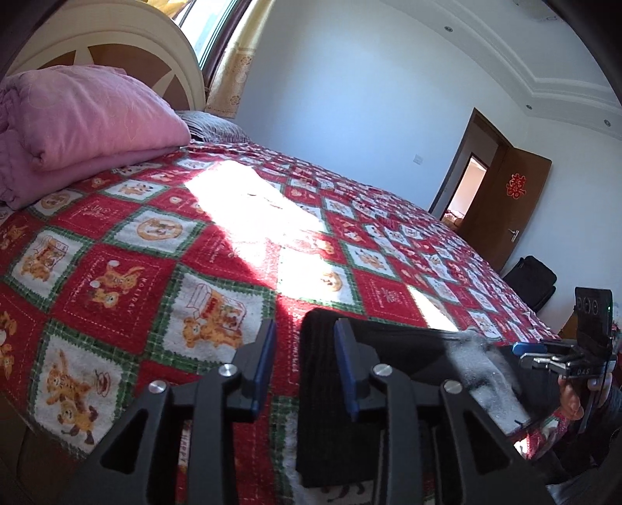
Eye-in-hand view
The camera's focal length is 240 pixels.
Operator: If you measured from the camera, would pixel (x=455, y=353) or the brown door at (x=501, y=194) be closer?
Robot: pixel (x=455, y=353)
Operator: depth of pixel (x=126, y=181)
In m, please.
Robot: 0.290
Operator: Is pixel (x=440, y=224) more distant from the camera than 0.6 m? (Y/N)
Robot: Y
